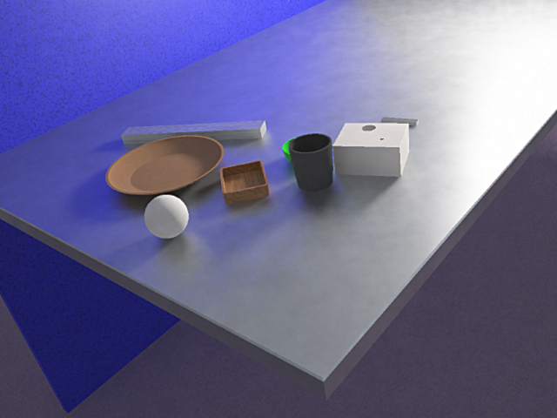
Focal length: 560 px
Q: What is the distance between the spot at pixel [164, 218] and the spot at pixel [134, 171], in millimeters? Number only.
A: 245
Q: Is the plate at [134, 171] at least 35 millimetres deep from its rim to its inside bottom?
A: no
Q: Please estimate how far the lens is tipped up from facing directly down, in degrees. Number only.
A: 58
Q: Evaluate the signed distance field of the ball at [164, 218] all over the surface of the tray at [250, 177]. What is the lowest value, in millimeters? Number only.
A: 64
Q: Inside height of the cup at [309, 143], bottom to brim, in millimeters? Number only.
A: 59
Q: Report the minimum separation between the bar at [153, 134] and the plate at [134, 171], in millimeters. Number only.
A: 17
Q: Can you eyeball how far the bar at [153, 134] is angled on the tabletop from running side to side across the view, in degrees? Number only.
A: 13
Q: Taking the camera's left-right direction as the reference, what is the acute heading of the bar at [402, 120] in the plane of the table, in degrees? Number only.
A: 28
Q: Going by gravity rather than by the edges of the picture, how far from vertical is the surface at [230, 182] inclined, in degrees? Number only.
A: 90
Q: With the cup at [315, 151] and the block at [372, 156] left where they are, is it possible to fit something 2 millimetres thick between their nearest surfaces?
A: yes
